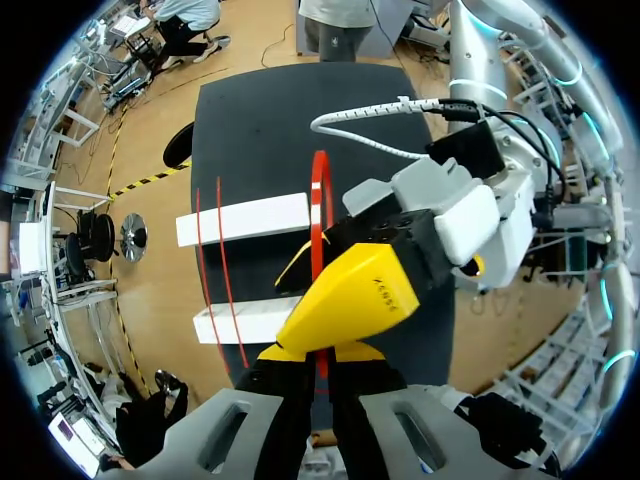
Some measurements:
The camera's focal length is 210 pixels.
How far off is the spot at pixel (457, 387) from whoever took this picture?
142.1 centimetres
How far off is the spot at pixel (486, 333) from the spot at pixel (222, 312)?
210.2 centimetres
Distance to the spot at pixel (159, 295) exceeds distance to the spot at pixel (222, 312) by how much?
78.0 centimetres
What's the depth to the spot at pixel (486, 333)?
141.8 centimetres
I wonder if the spot at pixel (454, 244) is further away from the camera than the spot at pixel (391, 160). Yes or no?
no
how far away is the spot at pixel (376, 157) from the spot at pixel (391, 160)
4.2 centimetres
